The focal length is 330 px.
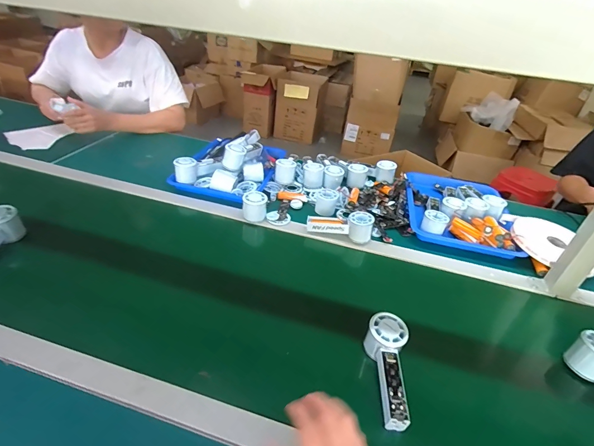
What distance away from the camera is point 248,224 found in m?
0.81

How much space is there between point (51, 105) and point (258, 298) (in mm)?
899

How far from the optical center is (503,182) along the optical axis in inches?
77.98

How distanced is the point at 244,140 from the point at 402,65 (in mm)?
1818

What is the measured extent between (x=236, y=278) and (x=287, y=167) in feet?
1.21

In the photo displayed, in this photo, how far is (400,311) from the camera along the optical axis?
80.4cm

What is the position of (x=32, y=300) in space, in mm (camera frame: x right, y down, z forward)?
(-537, 156, 667)

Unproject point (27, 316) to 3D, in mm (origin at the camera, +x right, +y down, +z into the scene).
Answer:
(-550, 190, 672)

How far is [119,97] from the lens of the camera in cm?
113.2

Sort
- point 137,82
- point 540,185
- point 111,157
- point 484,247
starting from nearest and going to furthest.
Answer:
1. point 484,247
2. point 111,157
3. point 137,82
4. point 540,185

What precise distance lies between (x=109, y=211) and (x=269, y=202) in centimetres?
69.7

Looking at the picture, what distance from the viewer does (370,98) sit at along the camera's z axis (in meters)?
2.44

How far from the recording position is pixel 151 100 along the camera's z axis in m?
1.17

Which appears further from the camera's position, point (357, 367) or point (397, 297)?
point (397, 297)

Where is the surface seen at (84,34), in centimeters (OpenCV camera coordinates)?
(-73.8, -65.4, 110.9)

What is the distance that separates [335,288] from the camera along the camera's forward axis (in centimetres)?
84.5

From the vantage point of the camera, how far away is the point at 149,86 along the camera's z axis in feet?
3.77

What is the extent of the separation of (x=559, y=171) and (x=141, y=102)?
147.6cm

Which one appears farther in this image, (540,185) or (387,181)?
(540,185)

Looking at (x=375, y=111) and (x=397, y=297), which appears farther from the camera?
(x=375, y=111)

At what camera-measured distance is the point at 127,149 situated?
100.4 cm

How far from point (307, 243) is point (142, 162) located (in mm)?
572

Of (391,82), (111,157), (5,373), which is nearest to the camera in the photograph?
(5,373)
